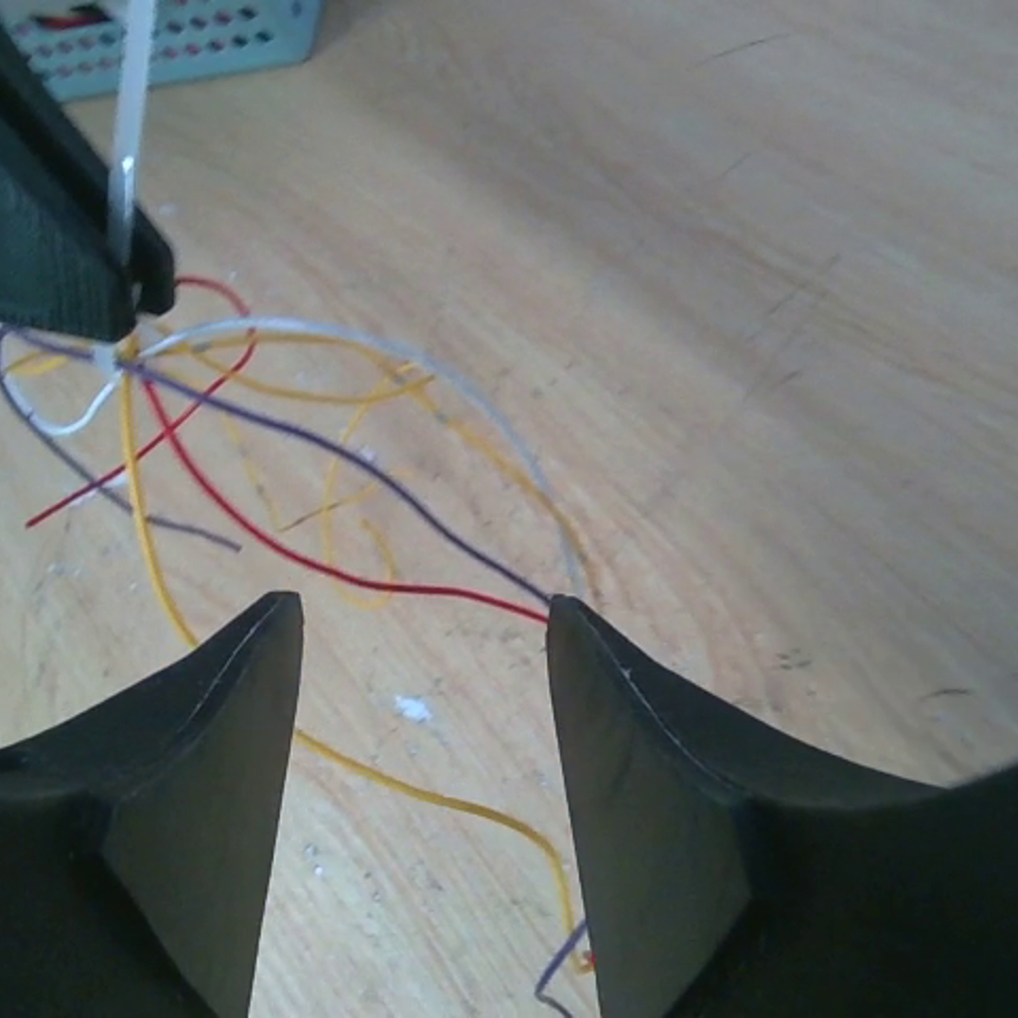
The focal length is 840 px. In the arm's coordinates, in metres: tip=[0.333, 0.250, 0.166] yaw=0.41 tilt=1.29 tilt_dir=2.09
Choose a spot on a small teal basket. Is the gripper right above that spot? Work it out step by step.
Small teal basket: pixel (204, 37)
Going straight down, the gripper lands at: (593, 730)
Gap right in the picture ~ -0.170 m
Gap up in the picture ~ 0.355 m
Picture right, in the arm's axes = (cos(yaw), sin(yaw)) = (cos(0.41), sin(0.41)) = (0.917, 0.399)
Picture up, in the arm's axes = (-sin(yaw), cos(yaw)) = (-0.399, 0.917)
Move = gap right * picture right + gap up * picture up = -0.170 * (0.917, 0.399) + 0.355 * (-0.399, 0.917) = (-0.298, 0.258) m
New position = tip + move = (0.333, 0.250) + (-0.298, 0.258) = (0.035, 0.508) m
Length of the move = sqrt((-0.298)**2 + 0.258**2) = 0.394 m
Lined up (within 0.02 m)? 0.394 >= 0.02, so no
